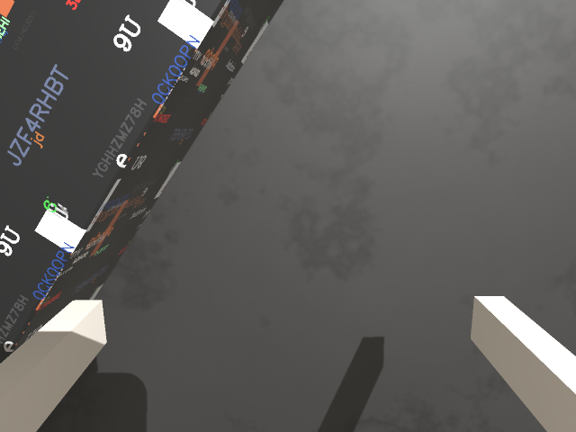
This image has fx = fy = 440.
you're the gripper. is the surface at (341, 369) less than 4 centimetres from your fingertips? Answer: no
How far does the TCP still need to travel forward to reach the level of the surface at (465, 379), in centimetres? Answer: approx. 5.3 centimetres
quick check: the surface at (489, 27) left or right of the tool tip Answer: right
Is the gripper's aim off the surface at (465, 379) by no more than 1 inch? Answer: no
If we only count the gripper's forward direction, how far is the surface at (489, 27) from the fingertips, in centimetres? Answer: approx. 5.7 centimetres
